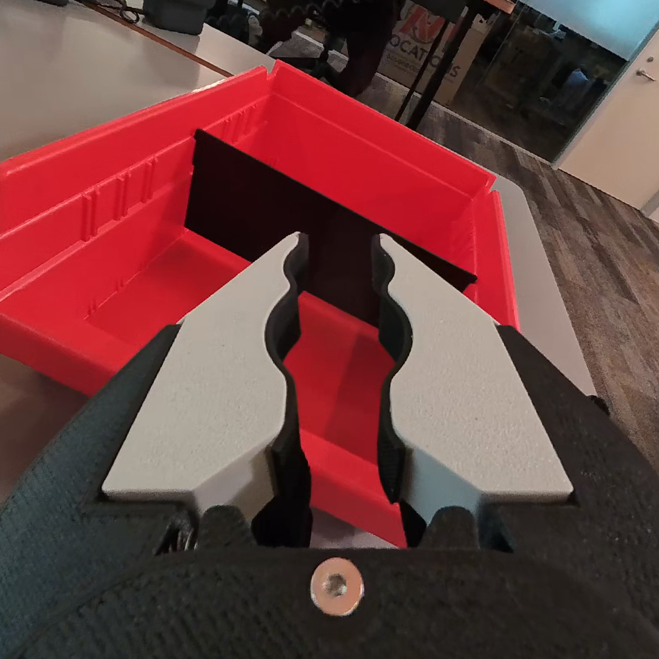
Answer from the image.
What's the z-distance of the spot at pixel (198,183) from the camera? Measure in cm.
28.4 cm.
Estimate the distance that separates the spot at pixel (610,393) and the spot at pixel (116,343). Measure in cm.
185.4 cm.
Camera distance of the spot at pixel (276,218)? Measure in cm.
28.9 cm.
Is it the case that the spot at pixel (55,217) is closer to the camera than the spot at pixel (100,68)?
Yes.
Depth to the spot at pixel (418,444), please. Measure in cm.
7.2 cm.
